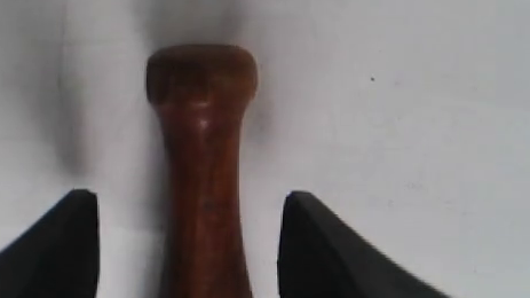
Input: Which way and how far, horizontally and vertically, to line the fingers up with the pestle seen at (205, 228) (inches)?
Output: right 0.1; up 0.4
